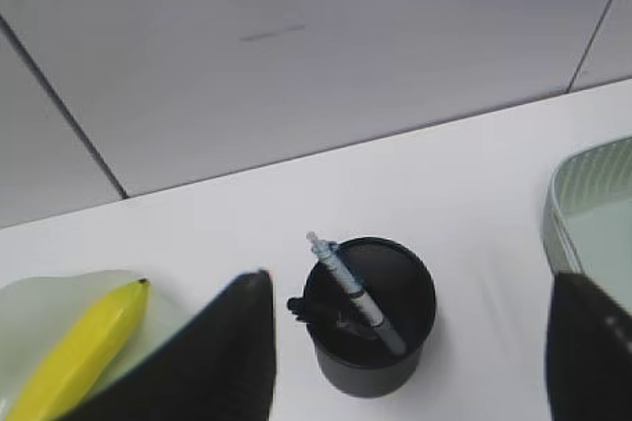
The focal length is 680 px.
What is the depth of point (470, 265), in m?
0.532
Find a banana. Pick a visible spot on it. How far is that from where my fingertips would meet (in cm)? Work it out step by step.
Where the fingertips would meet: pixel (409, 339), depth ≈ 12.0 cm
Banana: pixel (71, 367), depth ≈ 44.2 cm
Ahead = object depth - fingertip depth = 44.2 - 12.0 = 32.2 cm
Right of the fingertips ≈ -21.0 cm
Down from the fingertips ≈ 11.2 cm
Total distance = √(ahead² + right² + down²) = √(32.2² + (-21.0)² + 11.2²) = 40.0 cm
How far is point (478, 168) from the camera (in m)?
0.574
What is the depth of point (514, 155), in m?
0.580
